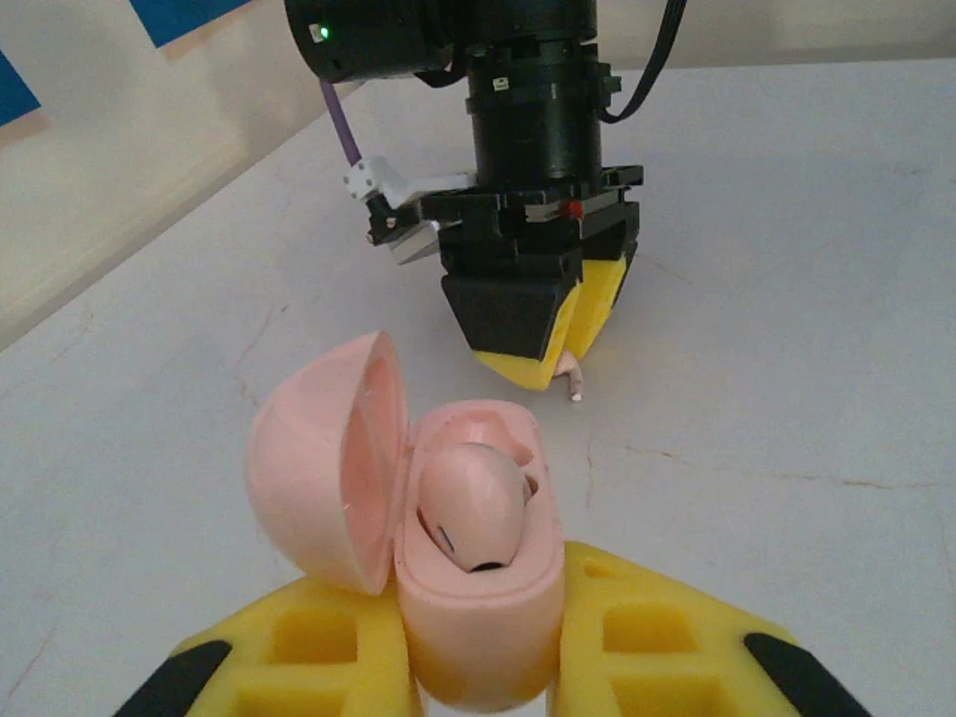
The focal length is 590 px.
Question: What does the pink earbud measure across? Measure in m.
Answer: 0.013

Question: How far into the scene is the pink oval plastic charging case, counting from the camera? Measure in m.
Answer: 0.062

